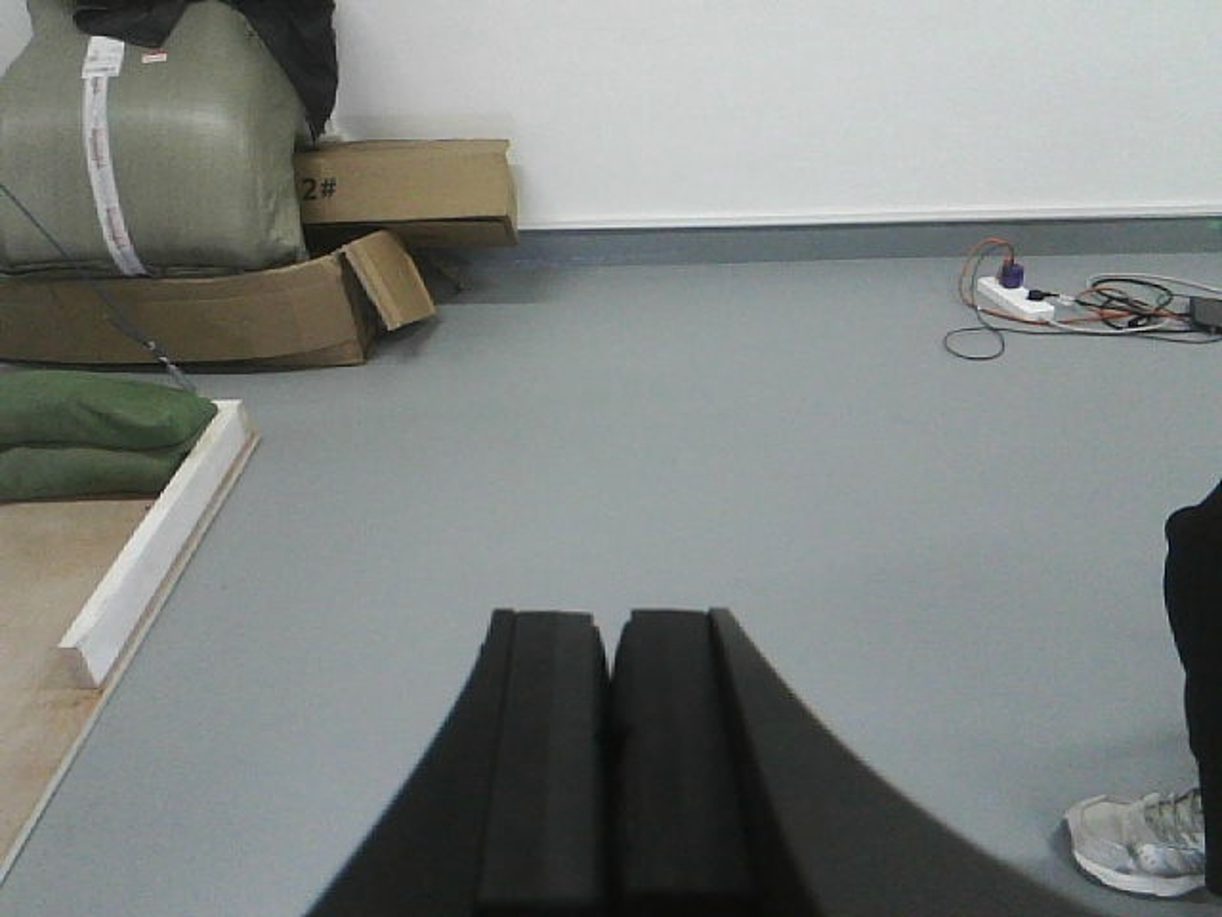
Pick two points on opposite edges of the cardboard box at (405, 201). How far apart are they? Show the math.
Real size ≈ 24.5 cm
Endpoints: (404, 143), (406, 246)
Size in the image = √((406 − 404)² + (246 − 143)²) = 103 px
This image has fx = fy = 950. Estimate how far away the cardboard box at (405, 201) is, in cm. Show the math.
Distance = focal length × real size ÷ size in the image = 950 × 24.5 ÷ 103 = 226.0 cm
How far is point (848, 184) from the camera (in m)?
2.491
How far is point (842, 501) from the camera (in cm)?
166.1
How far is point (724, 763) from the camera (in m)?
0.101
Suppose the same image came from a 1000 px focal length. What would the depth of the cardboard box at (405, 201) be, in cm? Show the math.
Distance = focal length × real size ÷ size in the image = 1000 × 24.5 ÷ 103 = 237.9 cm
